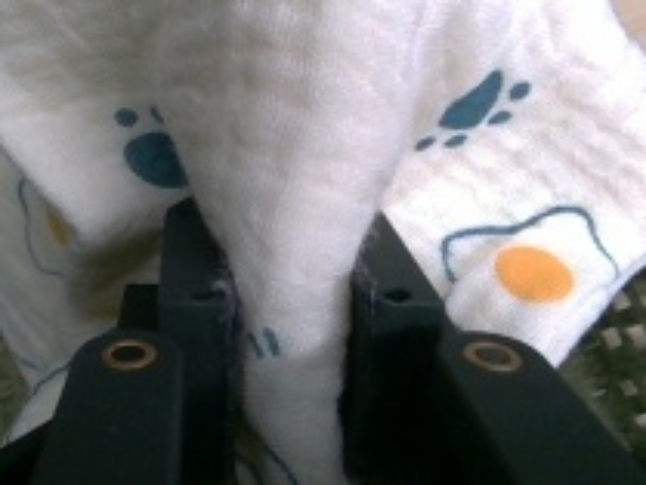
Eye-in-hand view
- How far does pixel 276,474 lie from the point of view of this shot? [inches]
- 3.5 inches
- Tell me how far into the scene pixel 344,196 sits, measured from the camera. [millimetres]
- 81 millimetres
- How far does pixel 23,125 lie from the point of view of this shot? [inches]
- 3.4 inches
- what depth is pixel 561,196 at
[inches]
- 4.1 inches
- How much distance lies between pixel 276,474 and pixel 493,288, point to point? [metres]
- 0.039 metres
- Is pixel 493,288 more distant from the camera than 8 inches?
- nope
